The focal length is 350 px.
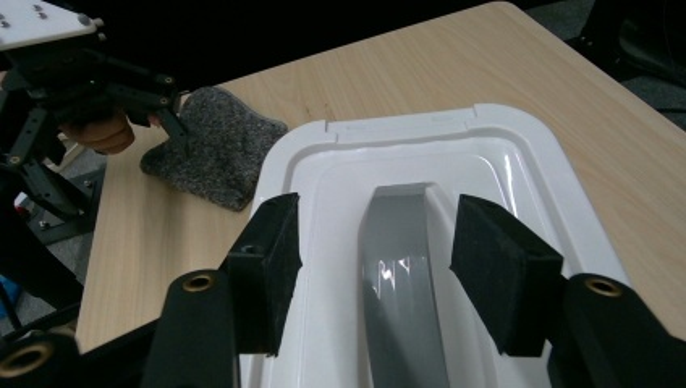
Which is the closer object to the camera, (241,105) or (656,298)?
(656,298)

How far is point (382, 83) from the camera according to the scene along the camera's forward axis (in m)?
0.45

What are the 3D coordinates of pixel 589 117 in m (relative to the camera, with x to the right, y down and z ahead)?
(0.261, -0.081, 0.370)

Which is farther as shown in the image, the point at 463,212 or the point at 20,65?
the point at 20,65

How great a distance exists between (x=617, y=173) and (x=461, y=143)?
0.21 m

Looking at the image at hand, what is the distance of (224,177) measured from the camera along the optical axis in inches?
14.32

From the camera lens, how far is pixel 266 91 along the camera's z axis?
481mm

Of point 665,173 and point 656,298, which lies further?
point 665,173

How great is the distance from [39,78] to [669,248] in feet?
1.66

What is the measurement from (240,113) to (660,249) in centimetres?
42.0

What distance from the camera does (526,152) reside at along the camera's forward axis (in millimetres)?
194

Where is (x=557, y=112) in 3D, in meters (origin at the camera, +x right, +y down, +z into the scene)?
(0.233, -0.089, 0.381)

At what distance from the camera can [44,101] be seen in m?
0.27

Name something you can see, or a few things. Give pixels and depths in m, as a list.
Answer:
- grey handle [400,274]: 0.133 m
- grey cloth [214,149]: 0.369 m
- lid [518,162]: 0.200 m

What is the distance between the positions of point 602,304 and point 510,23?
539 millimetres

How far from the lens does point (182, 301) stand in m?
0.06

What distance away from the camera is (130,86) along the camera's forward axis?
30.2 centimetres

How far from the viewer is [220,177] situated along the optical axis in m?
0.36
